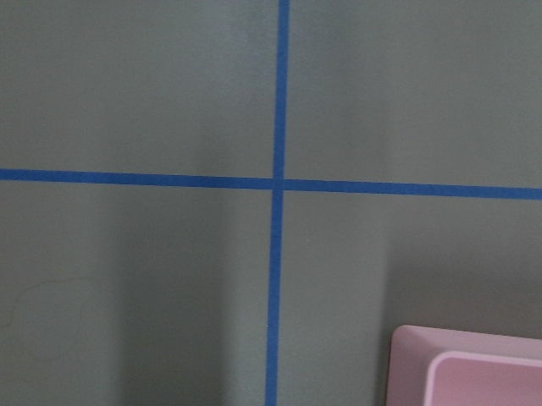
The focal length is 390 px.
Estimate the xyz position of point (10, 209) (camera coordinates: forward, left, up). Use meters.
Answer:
(0.348, 0.233, -0.007)

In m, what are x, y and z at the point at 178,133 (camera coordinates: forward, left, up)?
(0.352, 0.084, 0.062)

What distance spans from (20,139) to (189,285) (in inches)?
7.91

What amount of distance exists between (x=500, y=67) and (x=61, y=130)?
1.320 ft

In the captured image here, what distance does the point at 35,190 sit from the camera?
34.9 centimetres

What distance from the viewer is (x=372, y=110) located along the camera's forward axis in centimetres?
35.3

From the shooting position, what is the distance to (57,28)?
1.172 ft

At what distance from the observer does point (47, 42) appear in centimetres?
35.7

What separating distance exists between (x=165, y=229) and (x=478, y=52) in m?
0.326

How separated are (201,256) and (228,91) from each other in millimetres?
150

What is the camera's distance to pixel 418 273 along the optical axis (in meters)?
0.345

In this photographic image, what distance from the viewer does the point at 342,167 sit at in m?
0.350

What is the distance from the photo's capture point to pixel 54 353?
342 mm

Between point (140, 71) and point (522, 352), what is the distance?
1.267 ft

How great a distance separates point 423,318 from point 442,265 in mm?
50

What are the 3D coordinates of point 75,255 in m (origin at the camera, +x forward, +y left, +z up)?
(0.346, 0.174, -0.048)

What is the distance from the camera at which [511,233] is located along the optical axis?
347mm

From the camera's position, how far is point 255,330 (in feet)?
1.125
